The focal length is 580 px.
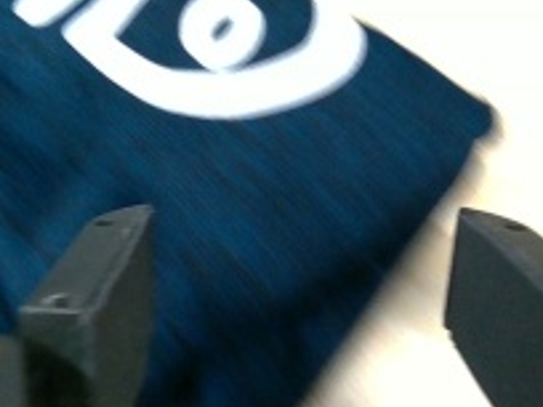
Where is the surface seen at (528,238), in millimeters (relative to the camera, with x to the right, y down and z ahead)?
(38, 5, 88)

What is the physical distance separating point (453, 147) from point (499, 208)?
2.9 cm

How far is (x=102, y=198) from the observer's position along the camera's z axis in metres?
0.14

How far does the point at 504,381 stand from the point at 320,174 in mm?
70

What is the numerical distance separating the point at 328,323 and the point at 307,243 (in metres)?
0.02

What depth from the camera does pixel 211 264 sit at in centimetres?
12.3

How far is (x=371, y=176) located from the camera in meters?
0.15

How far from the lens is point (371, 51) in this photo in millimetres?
166

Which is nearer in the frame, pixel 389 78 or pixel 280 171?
pixel 280 171

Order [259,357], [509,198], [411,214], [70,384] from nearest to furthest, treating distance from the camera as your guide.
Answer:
[70,384], [259,357], [411,214], [509,198]

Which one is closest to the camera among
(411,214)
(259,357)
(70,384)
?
(70,384)

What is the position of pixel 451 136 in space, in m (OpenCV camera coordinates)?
(0.048, -0.018, 0.157)

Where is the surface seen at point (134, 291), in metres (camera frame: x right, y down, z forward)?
(-0.019, 0.012, 0.080)

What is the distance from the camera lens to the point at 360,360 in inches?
5.82

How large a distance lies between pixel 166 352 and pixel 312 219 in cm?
4.8

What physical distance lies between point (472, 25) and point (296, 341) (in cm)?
14.6

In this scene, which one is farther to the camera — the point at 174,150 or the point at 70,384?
the point at 174,150

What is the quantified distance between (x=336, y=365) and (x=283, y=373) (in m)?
0.02

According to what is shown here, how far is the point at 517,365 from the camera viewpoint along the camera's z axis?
7.9 cm

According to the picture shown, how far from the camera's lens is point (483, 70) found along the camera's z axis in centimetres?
20.3

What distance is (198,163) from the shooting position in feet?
0.46

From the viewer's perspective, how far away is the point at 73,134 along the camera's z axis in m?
0.15
